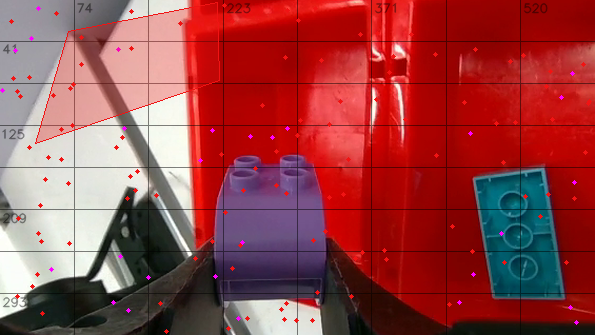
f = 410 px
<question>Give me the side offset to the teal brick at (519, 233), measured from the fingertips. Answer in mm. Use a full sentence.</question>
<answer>The side-to-side move that centers the gripper on the teal brick at (519, 233) is 118mm right.</answer>
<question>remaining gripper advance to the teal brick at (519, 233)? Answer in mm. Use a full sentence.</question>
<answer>Depth-wise, along the approach, the teal brick at (519, 233) lies in front of the fingers by 33mm.</answer>
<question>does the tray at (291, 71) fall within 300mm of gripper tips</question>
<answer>yes</answer>
